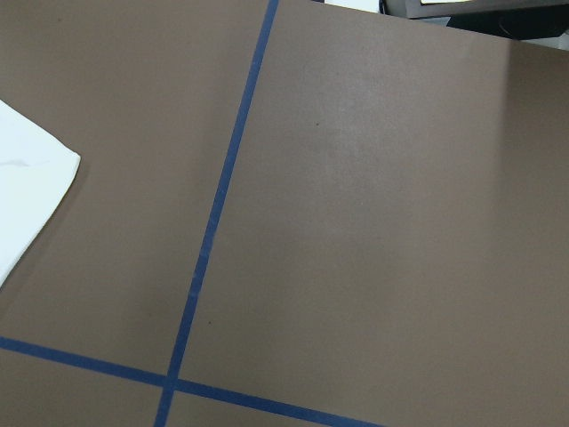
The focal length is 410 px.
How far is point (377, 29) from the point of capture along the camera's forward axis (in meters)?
0.432

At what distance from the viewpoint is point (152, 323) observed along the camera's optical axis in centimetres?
36.9

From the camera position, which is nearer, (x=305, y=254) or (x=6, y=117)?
(x=305, y=254)

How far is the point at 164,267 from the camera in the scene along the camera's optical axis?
0.380m

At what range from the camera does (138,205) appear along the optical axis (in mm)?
392

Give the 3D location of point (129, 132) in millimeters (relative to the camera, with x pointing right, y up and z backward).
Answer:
(-155, 79, -407)

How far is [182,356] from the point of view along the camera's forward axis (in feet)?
1.192

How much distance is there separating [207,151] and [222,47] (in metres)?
0.115

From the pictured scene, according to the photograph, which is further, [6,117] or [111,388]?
[6,117]

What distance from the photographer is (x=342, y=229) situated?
38.8 cm

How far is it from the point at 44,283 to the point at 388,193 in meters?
0.332

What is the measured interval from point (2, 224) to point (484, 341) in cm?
45.8

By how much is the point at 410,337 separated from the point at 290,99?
0.835ft

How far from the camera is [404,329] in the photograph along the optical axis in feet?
1.211

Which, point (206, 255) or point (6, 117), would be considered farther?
point (6, 117)

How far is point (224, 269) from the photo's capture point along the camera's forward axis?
379 millimetres

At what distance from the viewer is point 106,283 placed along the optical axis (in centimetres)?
37.7

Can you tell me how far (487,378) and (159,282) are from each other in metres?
0.305

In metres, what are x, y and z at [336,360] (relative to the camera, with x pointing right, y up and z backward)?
(0.045, -0.131, -0.363)

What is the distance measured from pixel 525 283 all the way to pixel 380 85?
0.235m

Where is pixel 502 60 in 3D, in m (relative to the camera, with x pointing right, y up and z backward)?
(0.225, 0.158, -0.425)
